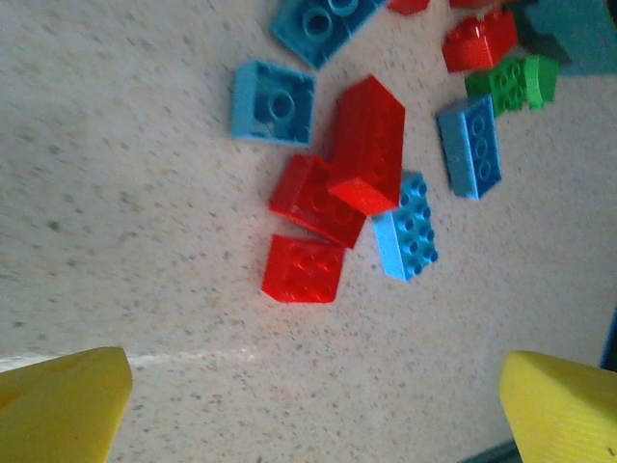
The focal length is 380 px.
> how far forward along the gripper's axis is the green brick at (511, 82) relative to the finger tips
About 8.5 inches along the axis.
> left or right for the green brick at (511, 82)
Looks like right.
